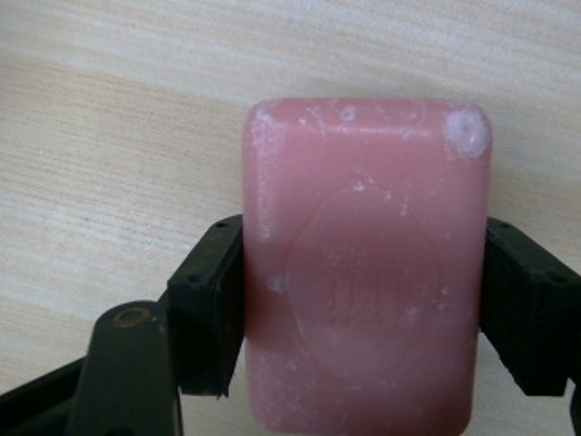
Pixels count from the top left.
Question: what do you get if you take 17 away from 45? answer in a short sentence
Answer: 45 minus 17 is 28.

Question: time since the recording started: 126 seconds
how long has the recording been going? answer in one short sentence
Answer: it's been going for 126 seconds.

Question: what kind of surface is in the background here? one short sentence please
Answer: it's a light surface with a wood grain look.

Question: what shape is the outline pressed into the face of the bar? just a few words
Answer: a large oval

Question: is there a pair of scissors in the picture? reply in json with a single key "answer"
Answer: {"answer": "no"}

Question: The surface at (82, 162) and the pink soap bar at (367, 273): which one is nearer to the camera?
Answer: the pink soap bar at (367, 273)

